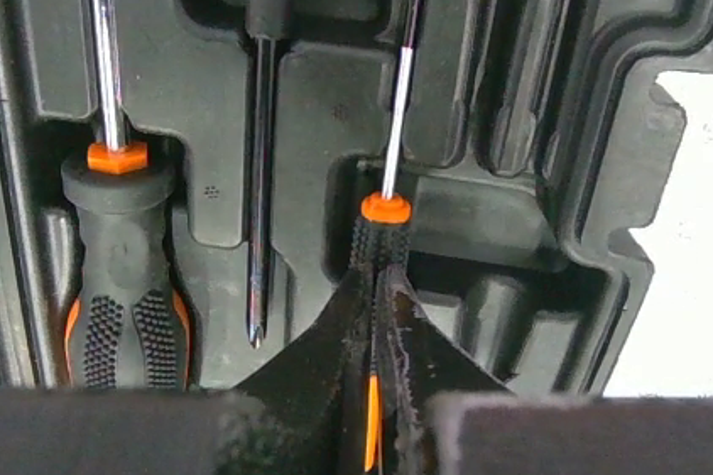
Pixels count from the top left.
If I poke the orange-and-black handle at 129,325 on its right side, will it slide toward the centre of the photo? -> no
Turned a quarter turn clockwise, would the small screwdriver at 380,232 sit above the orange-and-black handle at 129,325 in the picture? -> no
